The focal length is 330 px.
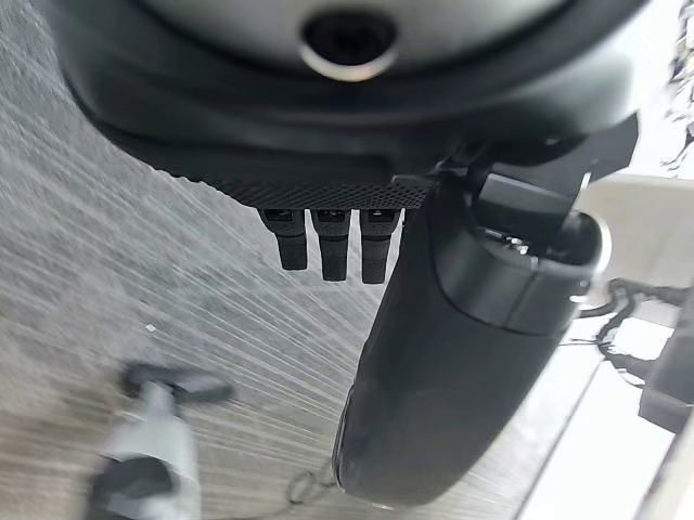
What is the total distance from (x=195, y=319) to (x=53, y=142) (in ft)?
1.05

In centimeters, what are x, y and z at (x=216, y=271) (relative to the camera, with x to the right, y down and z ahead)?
(-26.2, -0.4, 59.0)

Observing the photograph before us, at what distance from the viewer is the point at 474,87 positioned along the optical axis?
0.153ft

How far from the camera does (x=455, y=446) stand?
7.8cm

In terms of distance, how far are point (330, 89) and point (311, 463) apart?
105.6 centimetres

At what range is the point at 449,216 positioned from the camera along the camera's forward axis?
0.204 feet

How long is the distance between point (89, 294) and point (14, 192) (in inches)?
6.22

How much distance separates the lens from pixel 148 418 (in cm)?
48.3

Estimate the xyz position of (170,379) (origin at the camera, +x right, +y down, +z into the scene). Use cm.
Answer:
(-33.0, 18.3, 56.6)

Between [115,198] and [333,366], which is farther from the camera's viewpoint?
[333,366]

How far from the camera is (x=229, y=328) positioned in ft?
2.10

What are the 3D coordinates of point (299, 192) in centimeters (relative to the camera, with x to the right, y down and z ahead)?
(-1.6, -2.1, 8.5)

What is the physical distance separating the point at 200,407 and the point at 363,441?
687 millimetres

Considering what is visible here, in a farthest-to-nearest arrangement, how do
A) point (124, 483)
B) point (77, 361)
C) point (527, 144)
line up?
point (77, 361) → point (124, 483) → point (527, 144)

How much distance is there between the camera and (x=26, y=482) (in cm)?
49.8

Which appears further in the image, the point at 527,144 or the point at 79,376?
the point at 79,376

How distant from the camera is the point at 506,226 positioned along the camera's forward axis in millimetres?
62

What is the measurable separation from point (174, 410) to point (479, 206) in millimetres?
622

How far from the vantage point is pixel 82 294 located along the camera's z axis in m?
0.48

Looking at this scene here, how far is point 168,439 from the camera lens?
445mm

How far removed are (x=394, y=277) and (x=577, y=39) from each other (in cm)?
4.9

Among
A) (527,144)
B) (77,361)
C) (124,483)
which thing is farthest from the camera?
(77,361)

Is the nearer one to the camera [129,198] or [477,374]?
[477,374]
